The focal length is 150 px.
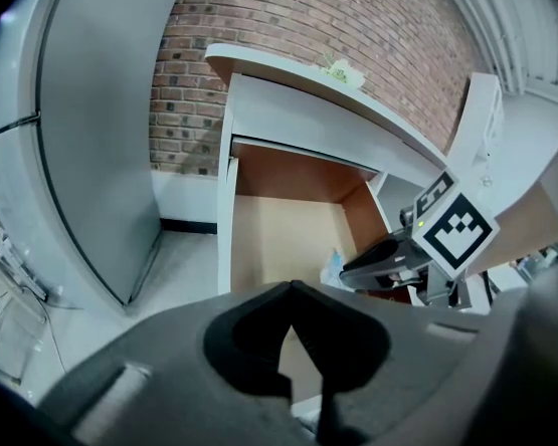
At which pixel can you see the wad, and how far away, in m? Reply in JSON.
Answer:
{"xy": [333, 268], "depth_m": 0.215}

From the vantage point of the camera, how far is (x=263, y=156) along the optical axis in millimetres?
224

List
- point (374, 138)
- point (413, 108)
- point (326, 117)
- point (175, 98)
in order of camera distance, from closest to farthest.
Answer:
1. point (326, 117)
2. point (374, 138)
3. point (175, 98)
4. point (413, 108)

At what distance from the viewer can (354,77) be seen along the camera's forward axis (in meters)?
0.188

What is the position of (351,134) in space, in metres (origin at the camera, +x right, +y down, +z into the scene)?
(0.117, -0.145, 0.206)

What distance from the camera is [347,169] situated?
0.264 meters

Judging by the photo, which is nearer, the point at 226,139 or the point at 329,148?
the point at 226,139

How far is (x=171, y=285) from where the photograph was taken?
619 mm

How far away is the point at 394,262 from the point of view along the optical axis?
0.481 ft

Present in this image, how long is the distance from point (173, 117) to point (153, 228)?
568mm

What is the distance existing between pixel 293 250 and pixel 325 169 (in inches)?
6.63

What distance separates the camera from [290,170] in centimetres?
25.9

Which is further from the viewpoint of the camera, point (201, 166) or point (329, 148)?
point (201, 166)

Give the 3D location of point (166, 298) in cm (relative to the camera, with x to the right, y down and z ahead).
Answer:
(-50.8, 34.8, 57.7)

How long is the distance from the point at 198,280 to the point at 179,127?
721 mm

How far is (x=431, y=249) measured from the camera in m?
0.100

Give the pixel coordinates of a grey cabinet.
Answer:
(81, 146)

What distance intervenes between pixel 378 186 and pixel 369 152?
3.63 inches

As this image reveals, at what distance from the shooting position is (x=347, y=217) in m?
0.371
